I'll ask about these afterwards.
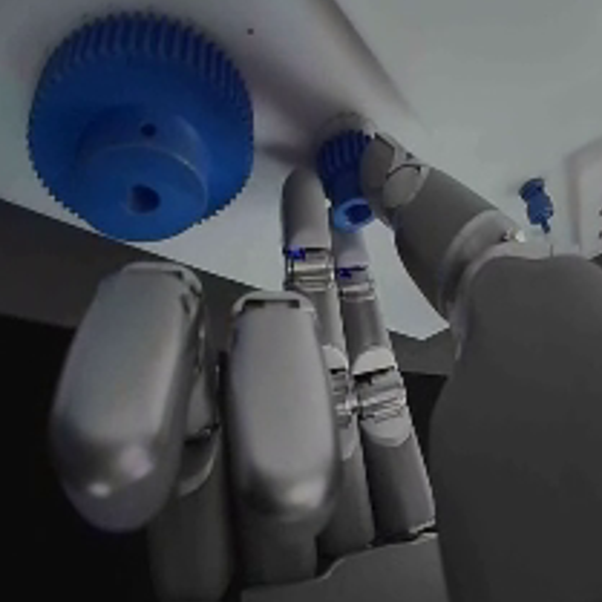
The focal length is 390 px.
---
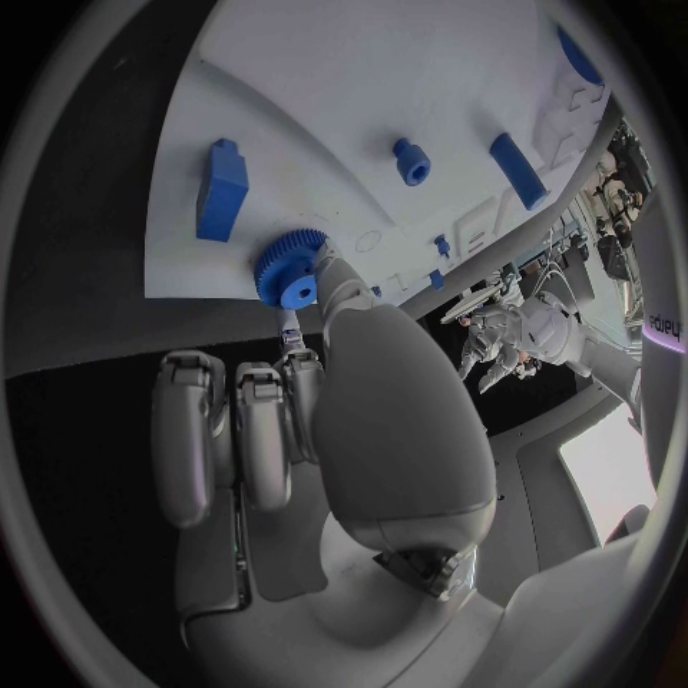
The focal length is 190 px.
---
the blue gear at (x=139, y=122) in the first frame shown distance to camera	8 cm
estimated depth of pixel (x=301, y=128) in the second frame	6 cm
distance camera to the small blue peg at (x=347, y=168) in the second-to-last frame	12 cm
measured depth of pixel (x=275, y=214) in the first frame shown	16 cm
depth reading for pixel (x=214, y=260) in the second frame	10 cm
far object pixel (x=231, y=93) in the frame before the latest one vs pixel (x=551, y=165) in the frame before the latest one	pixel (x=551, y=165) in the frame before the latest one
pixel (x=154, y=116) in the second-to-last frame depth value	9 cm
